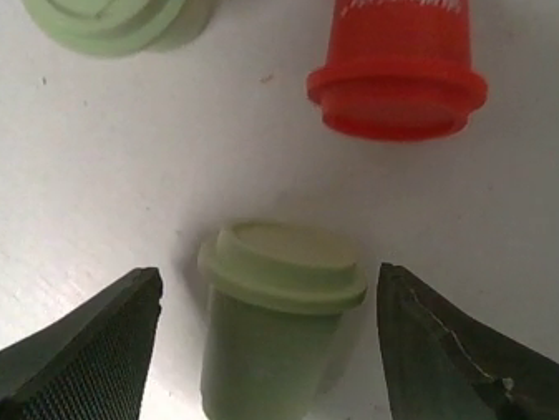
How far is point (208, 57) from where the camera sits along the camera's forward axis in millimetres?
158

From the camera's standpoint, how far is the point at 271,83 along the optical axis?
15.6 cm

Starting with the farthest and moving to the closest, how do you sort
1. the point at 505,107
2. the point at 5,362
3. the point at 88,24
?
1. the point at 505,107
2. the point at 88,24
3. the point at 5,362

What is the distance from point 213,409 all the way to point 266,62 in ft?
0.267

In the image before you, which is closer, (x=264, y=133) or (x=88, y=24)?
(x=88, y=24)

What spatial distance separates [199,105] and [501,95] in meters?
0.071

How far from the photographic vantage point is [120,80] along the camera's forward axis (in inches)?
6.36

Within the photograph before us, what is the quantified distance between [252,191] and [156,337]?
0.045 metres

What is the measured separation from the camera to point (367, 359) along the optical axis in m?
0.158

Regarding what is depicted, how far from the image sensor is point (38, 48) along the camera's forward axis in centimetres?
16.4

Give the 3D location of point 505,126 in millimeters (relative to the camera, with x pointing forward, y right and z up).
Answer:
(150, 52, 19)

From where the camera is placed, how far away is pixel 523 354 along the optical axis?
0.309ft

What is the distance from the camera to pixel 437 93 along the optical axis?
0.123 metres

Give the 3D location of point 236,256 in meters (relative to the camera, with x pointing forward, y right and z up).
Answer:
(0.135, -0.009, -0.010)

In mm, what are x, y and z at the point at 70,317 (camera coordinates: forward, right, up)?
(110, -35, -18)

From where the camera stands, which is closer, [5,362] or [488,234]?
[5,362]

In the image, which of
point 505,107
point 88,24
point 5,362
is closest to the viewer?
point 5,362

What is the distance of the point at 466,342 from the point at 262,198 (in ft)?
0.237

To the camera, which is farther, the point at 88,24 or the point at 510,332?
the point at 510,332

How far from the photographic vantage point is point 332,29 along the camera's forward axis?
13.4 cm

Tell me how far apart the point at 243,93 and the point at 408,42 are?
4.9cm

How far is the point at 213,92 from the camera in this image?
159mm

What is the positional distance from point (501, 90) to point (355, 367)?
74 millimetres
